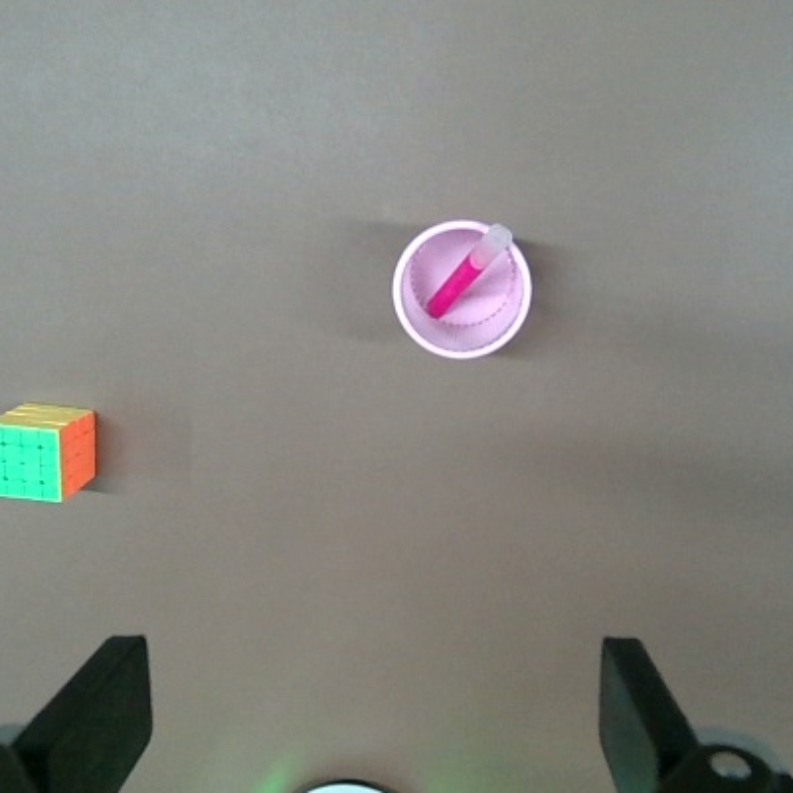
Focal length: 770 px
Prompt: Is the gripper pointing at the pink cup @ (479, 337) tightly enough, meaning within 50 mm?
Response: No.

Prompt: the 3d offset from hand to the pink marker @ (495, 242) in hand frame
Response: 54 mm right, 130 mm up and 334 mm forward, gripper frame.

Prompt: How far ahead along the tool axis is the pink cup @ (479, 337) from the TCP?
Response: About 390 mm.

